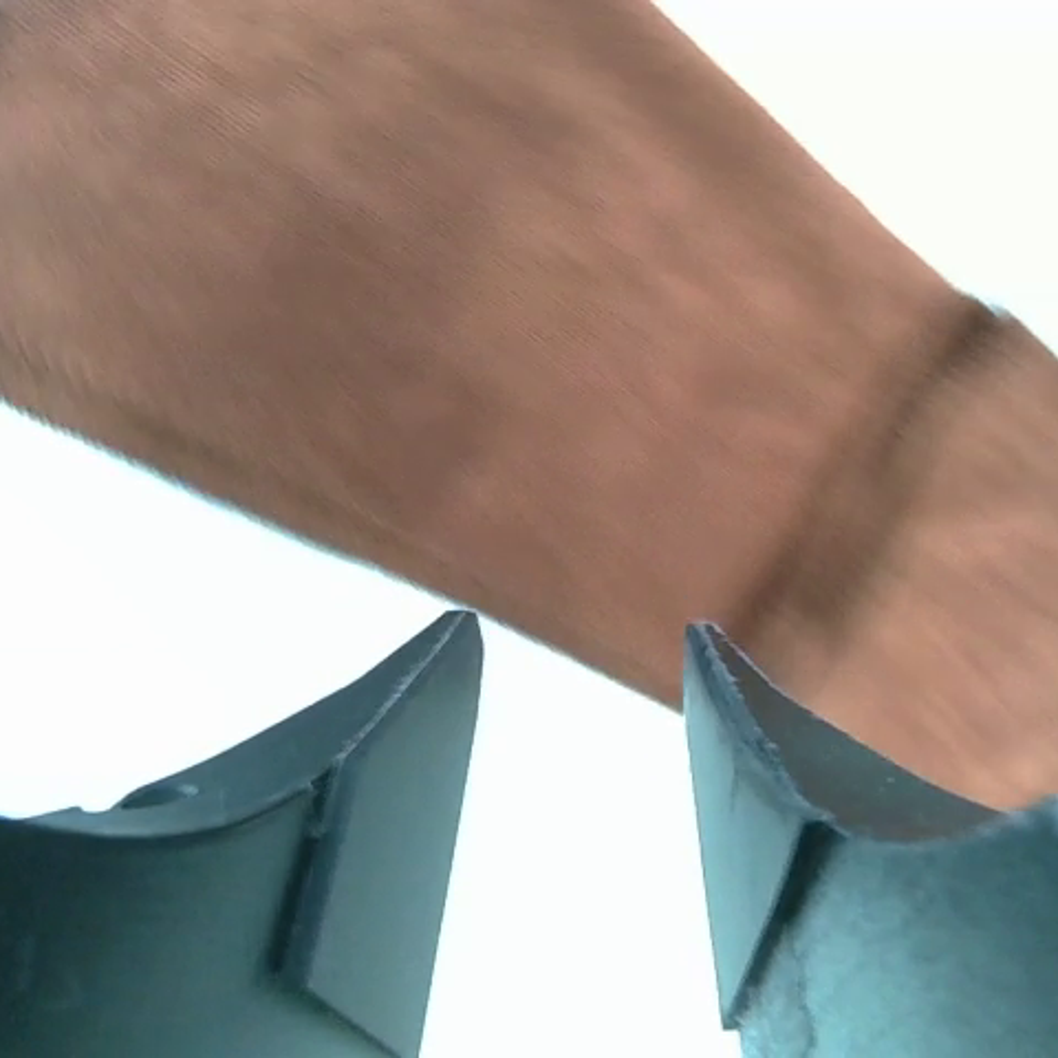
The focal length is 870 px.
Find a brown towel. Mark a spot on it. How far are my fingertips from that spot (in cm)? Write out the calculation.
Where the fingertips would meet: at (579, 639), depth: about 14.9 cm
Brown towel: at (472, 292), depth: about 21.5 cm
Ahead = object depth - fingertip depth = 21.5 - 14.9 = 6.6 cm
Right of the fingertips: about -2.9 cm
Down from the fingertips: about -7.8 cm
Straight-line distance = sqrt(ahead^2 + right^2 + down^2) = sqrt(6.6^2 + (-2.9)^2 + (-7.8)^2) = 10.6 cm
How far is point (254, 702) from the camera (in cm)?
22.2
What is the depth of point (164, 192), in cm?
18.7
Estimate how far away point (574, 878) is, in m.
0.270
